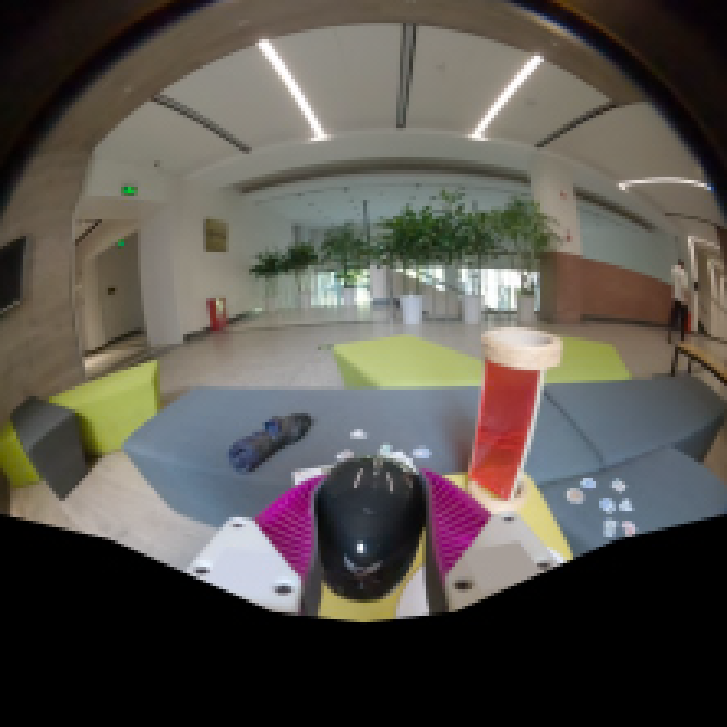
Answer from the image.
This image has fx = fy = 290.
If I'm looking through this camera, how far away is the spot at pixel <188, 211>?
3.71 meters
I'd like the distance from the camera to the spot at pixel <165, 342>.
4.06 meters
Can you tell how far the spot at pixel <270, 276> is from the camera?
5.98 meters
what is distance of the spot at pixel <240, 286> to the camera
5.67 meters
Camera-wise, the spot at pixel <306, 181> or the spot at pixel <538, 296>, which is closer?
the spot at pixel <538, 296>
